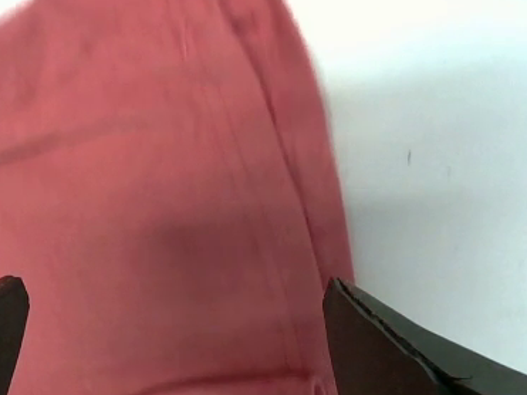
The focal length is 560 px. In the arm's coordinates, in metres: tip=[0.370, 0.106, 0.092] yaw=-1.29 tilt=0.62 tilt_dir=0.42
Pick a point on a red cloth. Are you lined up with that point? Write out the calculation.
Red cloth: pixel (120, 148)
Going straight down, the gripper lands at: (202, 219)
Offset right in the image ~ -0.033 m
Offset up in the image ~ 0.027 m
Image right, in the arm's axes = (cos(yaw), sin(yaw)) = (cos(-1.29), sin(-1.29)) = (0.277, -0.961)
Image up, in the arm's axes = (-sin(yaw), cos(yaw)) = (0.961, 0.277)
Move = offset right * image right + offset up * image up = -0.033 * (0.277, -0.961) + 0.027 * (0.961, 0.277) = (0.017, 0.039) m
New position = tip + move = (0.370, 0.106) + (0.017, 0.039) = (0.387, 0.145) m
Length of the move = sqrt(0.017**2 + 0.039**2) = 0.043 m
Lined up (within 0.02 m)? 0.043 >= 0.02, so no
